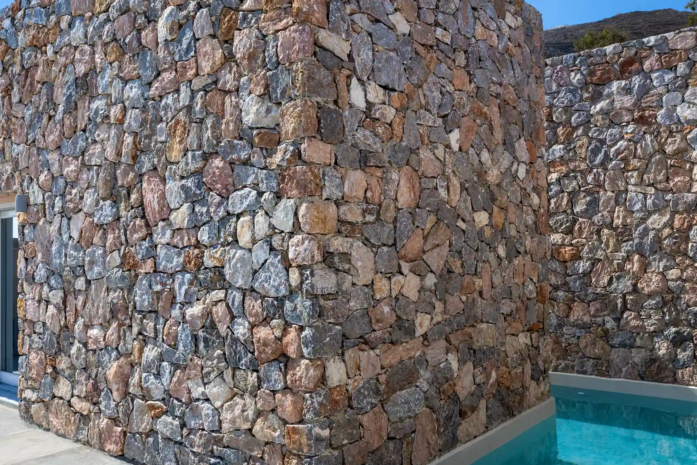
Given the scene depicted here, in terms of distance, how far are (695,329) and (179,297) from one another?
18.5ft

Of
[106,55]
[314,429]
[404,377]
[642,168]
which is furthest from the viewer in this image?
[642,168]

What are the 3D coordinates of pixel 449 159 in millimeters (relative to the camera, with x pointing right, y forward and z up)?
(746, 4523, 526)

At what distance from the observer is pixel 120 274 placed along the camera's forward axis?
453 cm

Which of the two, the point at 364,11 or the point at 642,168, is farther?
the point at 642,168

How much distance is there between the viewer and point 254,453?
360cm

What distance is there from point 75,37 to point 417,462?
4035mm

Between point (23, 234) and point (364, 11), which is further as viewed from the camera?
point (23, 234)

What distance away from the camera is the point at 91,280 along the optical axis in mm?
4813

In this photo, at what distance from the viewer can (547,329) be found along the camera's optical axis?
5959 millimetres

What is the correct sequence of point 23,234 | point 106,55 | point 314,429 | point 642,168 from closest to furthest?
point 314,429 → point 106,55 → point 23,234 → point 642,168

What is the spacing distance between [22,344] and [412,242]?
368 centimetres

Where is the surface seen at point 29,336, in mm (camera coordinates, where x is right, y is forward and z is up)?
(-2670, 5537, -879)

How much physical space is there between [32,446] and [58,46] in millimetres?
3113

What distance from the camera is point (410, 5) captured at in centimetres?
422

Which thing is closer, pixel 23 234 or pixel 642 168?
pixel 23 234

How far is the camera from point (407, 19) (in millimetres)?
4179

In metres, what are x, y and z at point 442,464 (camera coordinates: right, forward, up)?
(0.65, 4.18, -1.56)

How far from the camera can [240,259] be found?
145 inches

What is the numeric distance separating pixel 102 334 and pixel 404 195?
8.04 feet

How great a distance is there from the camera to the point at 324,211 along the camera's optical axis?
3.35 m

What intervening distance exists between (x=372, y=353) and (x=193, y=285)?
3.93ft

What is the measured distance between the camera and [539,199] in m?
5.90
